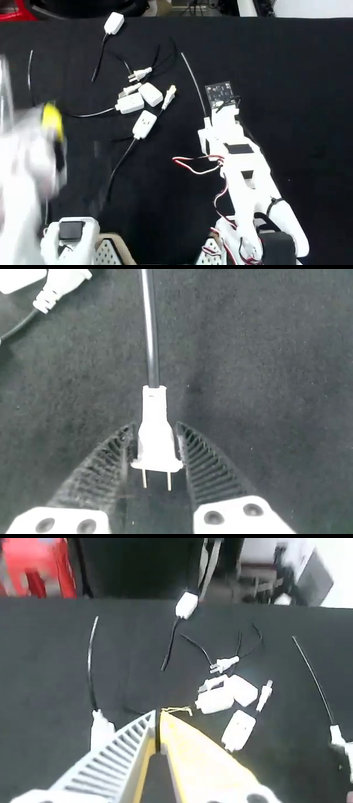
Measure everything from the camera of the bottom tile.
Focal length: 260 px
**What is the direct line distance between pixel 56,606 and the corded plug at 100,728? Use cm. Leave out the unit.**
30

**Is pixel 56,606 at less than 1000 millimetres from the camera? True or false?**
True.

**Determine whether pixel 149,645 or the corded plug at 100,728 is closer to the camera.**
corded plug at 100,728

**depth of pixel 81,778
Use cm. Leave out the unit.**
8

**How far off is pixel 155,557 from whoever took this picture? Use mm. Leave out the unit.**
727

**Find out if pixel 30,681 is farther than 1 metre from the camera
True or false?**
False.

